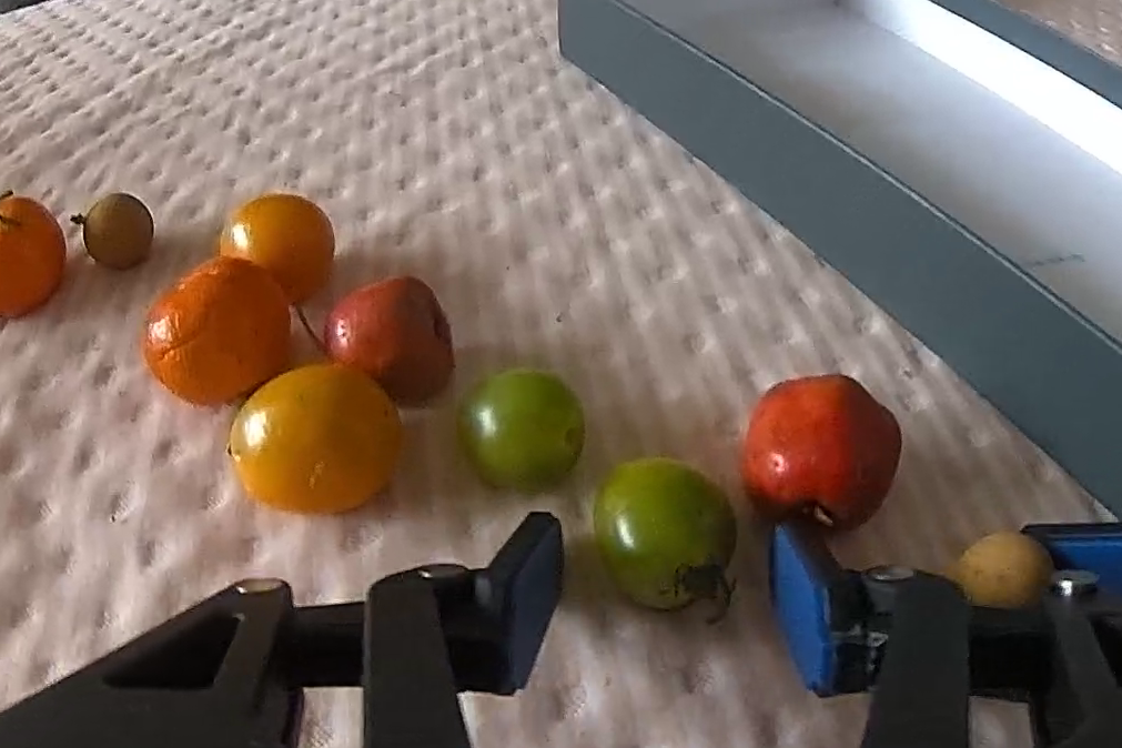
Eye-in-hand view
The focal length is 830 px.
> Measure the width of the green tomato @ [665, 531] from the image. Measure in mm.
about 27 millimetres
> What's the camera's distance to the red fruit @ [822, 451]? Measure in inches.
about 6.4 inches
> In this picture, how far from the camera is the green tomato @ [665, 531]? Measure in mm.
about 153 millimetres
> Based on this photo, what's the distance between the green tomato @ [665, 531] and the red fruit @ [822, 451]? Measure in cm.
about 3.5 centimetres
